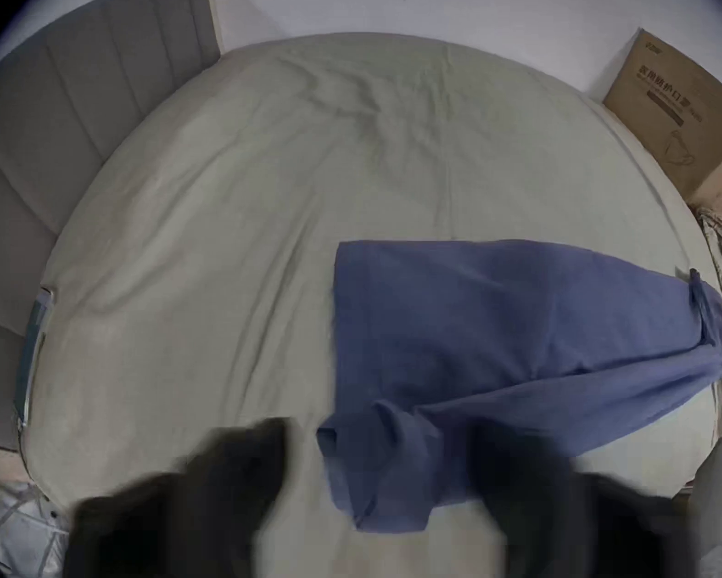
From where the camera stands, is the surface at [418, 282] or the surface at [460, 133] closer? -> The surface at [418, 282] sits closer.
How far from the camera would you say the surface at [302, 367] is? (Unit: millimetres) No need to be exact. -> Depth: 142 millimeters.
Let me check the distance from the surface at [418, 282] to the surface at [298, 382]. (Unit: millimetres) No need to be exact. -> I'd say 103 millimeters.
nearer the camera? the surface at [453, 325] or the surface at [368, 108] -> The surface at [453, 325] is nearer.
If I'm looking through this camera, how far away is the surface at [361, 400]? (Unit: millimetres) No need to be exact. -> That's 135 millimeters.
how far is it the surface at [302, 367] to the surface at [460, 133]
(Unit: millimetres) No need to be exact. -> Looks like 289 millimeters.
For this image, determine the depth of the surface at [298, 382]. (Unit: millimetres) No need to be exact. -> Its depth is about 138 millimeters.
